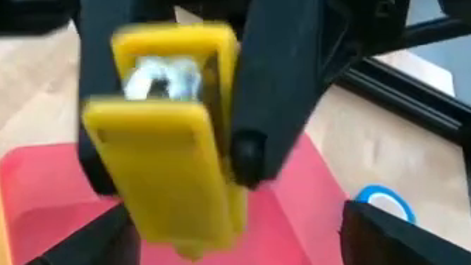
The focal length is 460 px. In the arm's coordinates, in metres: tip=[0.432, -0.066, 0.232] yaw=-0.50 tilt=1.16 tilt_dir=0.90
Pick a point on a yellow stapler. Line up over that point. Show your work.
Yellow stapler: at (168, 144)
Going straight down, the gripper lands at: (237, 213)
Error right in the picture ~ -0.029 m
Error up in the picture ~ -0.024 m (measured in the arm's xy plane; from this camera angle, the point appears above the landing spot)
Picture right, in the arm's axes = (cos(yaw), sin(yaw)) = (cos(-0.50), sin(-0.50)) = (0.878, -0.479)
Picture up, in the arm's axes = (-sin(yaw), cos(yaw)) = (0.479, 0.878)
Move = error right * picture right + error up * picture up = -0.029 * (0.878, -0.479) + (-0.024) * (0.479, 0.878) = (-0.037, -0.007) m
Goal = tip + move = (0.432, -0.066) + (-0.037, -0.007) = (0.395, -0.073) m
Length of the move = sqrt((-0.037)**2 + (-0.007)**2) = 0.038 m
Lined up to begin with (within 0.02 m)? 0.038 >= 0.02, so no
